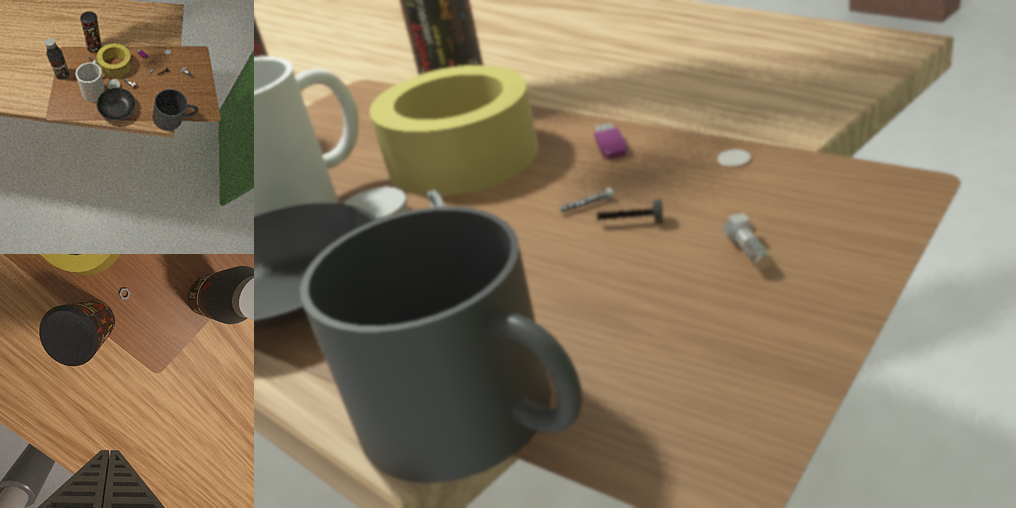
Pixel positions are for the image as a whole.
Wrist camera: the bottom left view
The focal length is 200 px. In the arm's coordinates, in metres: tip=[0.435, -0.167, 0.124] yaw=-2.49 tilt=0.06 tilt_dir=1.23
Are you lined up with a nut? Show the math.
Nut: pixel (121, 293)
Going straight down, the gripper lands at: (129, 356)
Error right in the image: about -0.012 m
Error up in the image: about 0.088 m
Image right, in the arm's axes = (cos(yaw), sin(yaw)) = (cos(-2.49), sin(-2.49)) = (-0.795, -0.606)
Image up, in the arm's axes = (-sin(yaw), cos(yaw)) = (0.606, -0.795)
Move = error right * image right + error up * image up = -0.012 * (-0.795, -0.606) + 0.088 * (0.606, -0.795) = (0.063, -0.063) m
New position = tip + move = (0.435, -0.167) + (0.063, -0.063) = (0.498, -0.230) m
Distance to move = sqrt(0.063^2 + (-0.063)^2) = 0.089 m
Lined up (within 0.02 m)? 0.089 >= 0.02, so no
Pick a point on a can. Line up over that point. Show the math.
Can: pixel (76, 331)
Going straight down, the gripper lands at: (129, 356)
Error right in the image: about -0.040 m
Error up in the image: about 0.060 m
Image right, in the arm's axes = (cos(yaw), sin(yaw)) = (cos(-2.49), sin(-2.49)) = (-0.795, -0.606)
Image up, in the arm's axes = (-sin(yaw), cos(yaw)) = (0.606, -0.795)
Move = error right * image right + error up * image up = -0.040 * (-0.795, -0.606) + 0.060 * (0.606, -0.795) = (0.068, -0.023) m
New position = tip + move = (0.435, -0.167) + (0.068, -0.023) = (0.503, -0.190) m
Distance to move = sqrt(0.068^2 + (-0.023)^2) = 0.072 m
Lined up before moving (within 0.02 m)? 0.072 >= 0.02, so no
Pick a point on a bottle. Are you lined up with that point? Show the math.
Bottle: pixel (235, 295)
Going straight down, the gripper lands at: (129, 356)
Error right in the image: about 0.087 m
Error up in the image: about 0.089 m
Image right, in the arm's axes = (cos(yaw), sin(yaw)) = (cos(-2.49), sin(-2.49)) = (-0.795, -0.606)
Image up, in the arm's axes = (-sin(yaw), cos(yaw)) = (0.606, -0.795)
Move = error right * image right + error up * image up = 0.087 * (-0.795, -0.606) + 0.089 * (0.606, -0.795) = (-0.015, -0.123) m
New position = tip + move = (0.435, -0.167) + (-0.015, -0.123) = (0.420, -0.290) m
Distance to move = sqrt((-0.015)^2 + (-0.123)^2) = 0.124 m
Lined up (within 0.02 m)? 0.124 >= 0.02, so no
